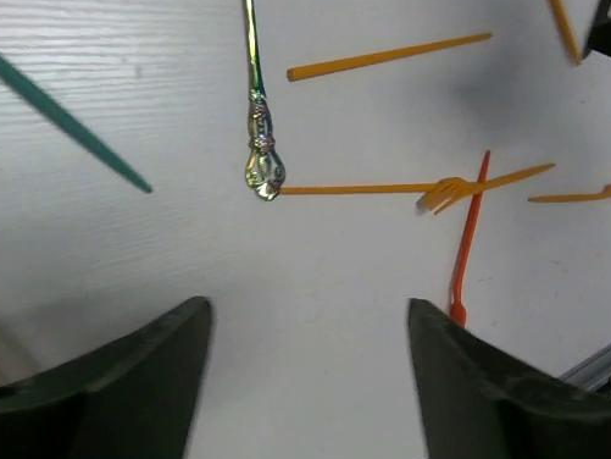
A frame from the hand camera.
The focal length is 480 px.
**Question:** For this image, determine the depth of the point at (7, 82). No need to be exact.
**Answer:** Roughly 23cm.

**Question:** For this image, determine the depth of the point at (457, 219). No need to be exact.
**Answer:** Roughly 40cm.

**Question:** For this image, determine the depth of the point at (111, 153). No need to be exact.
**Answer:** Roughly 26cm.

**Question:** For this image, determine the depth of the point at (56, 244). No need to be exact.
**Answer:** Roughly 25cm.

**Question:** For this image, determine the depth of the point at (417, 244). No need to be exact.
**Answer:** Roughly 38cm.

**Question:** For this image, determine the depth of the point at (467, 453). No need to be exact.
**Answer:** Roughly 8cm.

